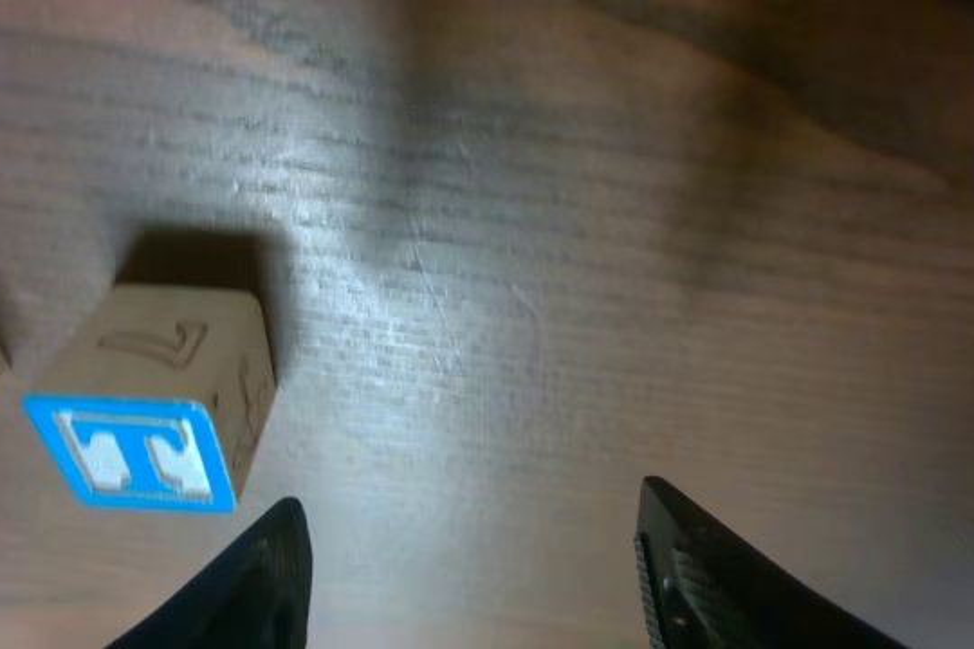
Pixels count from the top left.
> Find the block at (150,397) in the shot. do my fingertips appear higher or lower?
lower
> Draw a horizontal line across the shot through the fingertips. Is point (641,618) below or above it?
below
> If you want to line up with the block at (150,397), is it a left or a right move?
left
